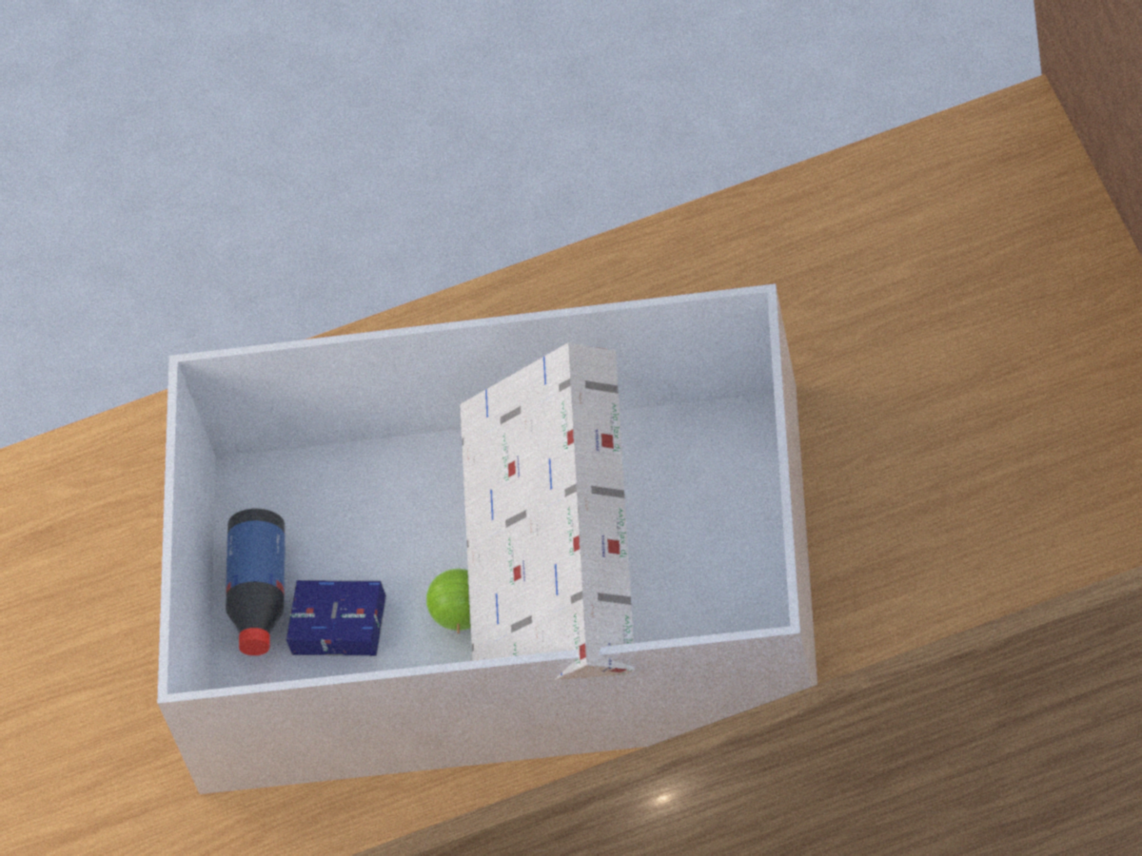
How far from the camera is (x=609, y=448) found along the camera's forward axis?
12.953ft

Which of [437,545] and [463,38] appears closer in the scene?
[437,545]

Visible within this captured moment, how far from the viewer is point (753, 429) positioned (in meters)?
4.191

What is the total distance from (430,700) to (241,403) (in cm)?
43.9

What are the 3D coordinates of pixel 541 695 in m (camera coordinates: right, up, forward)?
(-0.028, -0.249, 3.925)

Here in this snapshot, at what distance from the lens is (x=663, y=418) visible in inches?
165.99

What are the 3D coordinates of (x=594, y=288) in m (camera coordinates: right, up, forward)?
(0.024, 0.143, 4.326)

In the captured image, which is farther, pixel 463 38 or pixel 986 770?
pixel 463 38

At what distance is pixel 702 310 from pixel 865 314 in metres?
0.230

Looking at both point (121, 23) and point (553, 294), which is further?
point (121, 23)

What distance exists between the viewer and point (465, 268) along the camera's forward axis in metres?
5.556

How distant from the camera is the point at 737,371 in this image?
4.181 metres

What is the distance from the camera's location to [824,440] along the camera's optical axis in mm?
4173

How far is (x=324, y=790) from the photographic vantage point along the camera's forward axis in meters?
4.033

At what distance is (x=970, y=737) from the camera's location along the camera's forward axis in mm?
3561

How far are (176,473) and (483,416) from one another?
30.2 centimetres

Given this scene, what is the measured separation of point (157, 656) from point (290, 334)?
1431mm
